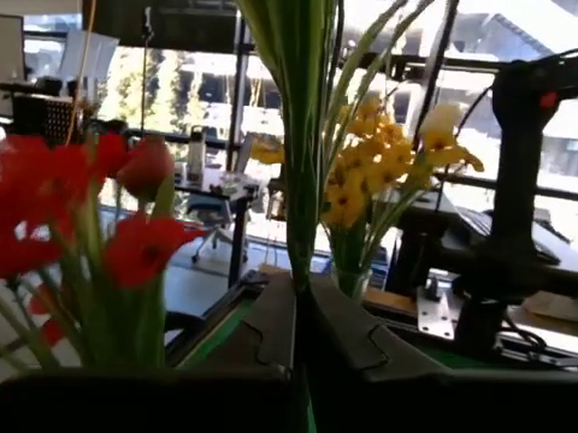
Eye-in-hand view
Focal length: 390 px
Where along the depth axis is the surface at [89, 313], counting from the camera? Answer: 0.5 feet
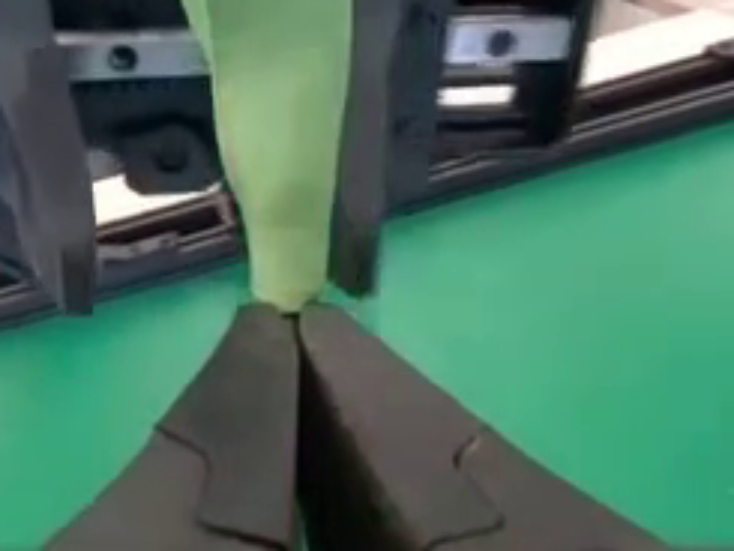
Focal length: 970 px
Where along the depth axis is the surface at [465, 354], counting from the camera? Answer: 1.7 feet
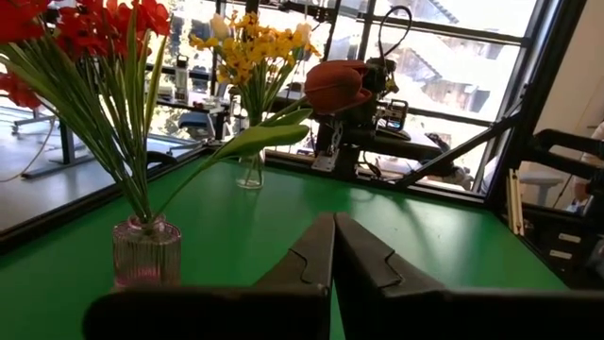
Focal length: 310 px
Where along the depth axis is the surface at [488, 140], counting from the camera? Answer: 2.2 feet
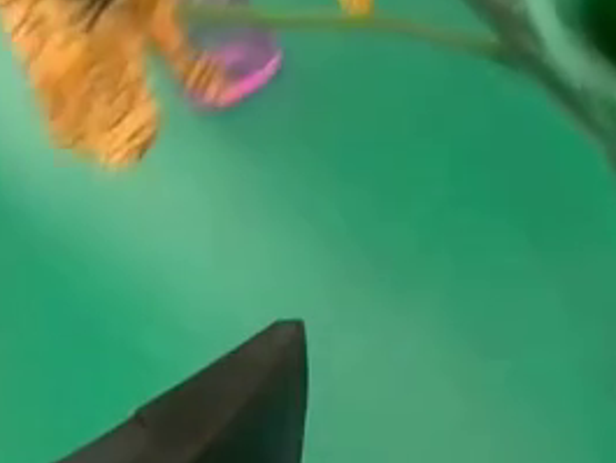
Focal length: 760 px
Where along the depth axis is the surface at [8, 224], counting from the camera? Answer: 1.7 feet
